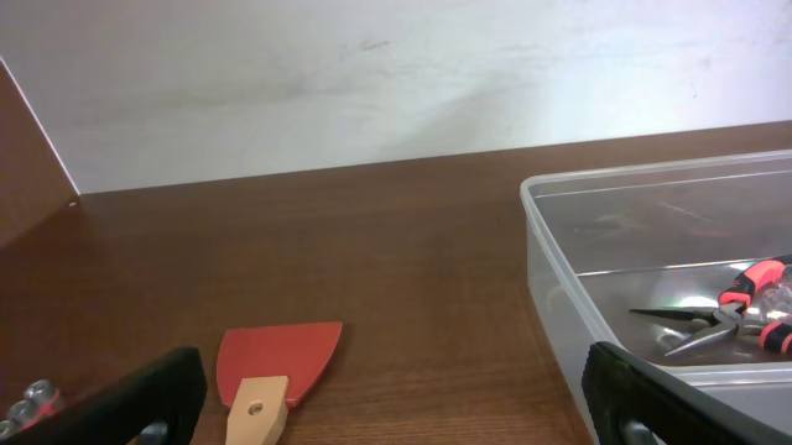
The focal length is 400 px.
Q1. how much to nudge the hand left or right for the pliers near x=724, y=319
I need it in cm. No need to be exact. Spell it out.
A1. twenty-three centimetres to the right

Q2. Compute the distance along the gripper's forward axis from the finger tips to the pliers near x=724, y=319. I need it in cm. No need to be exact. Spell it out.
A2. fifteen centimetres

